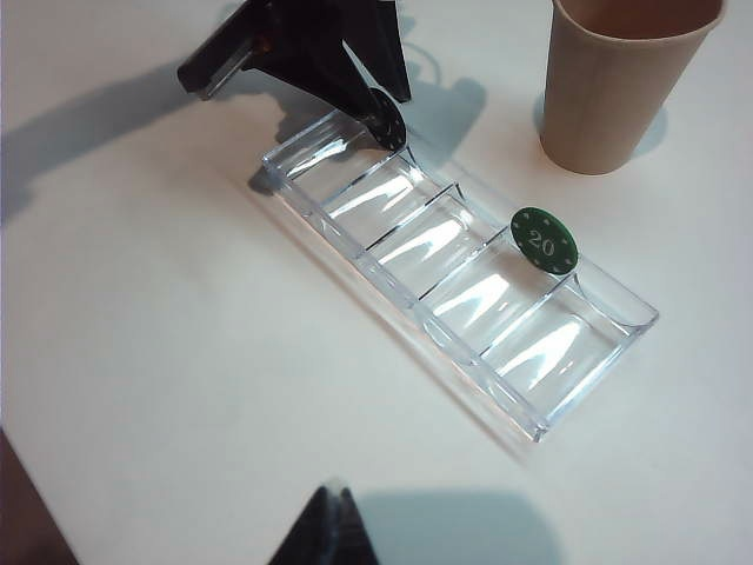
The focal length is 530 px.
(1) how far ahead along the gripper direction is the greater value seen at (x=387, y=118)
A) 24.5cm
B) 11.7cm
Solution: A) 24.5cm
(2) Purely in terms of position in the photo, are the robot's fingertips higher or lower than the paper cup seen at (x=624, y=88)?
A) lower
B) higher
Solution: A) lower
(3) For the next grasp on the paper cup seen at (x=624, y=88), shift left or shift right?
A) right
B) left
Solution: A) right
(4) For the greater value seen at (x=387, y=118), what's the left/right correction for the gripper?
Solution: right: 0.6cm
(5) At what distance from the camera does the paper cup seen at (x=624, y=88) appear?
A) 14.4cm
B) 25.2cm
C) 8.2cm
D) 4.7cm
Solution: B) 25.2cm
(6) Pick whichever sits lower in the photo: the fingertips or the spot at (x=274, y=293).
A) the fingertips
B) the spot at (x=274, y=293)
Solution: A) the fingertips
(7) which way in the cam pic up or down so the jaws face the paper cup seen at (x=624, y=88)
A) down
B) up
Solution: B) up
